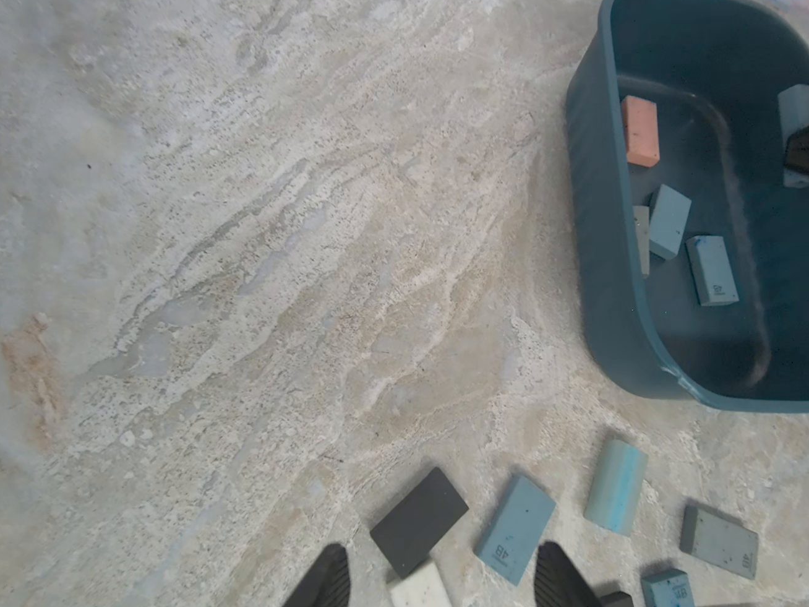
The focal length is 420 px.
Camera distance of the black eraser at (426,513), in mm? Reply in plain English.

The distance from the camera to the black eraser at (426,513) is 204mm.

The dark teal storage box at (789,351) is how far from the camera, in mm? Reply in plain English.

From the viewpoint of this photo, the dark teal storage box at (789,351) is 268mm away.

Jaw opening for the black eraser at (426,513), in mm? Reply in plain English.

The estimated width of the black eraser at (426,513) is 26mm.

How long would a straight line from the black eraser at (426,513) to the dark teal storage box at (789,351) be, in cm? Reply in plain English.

The vector from the black eraser at (426,513) to the dark teal storage box at (789,351) has a length of 25.0cm.

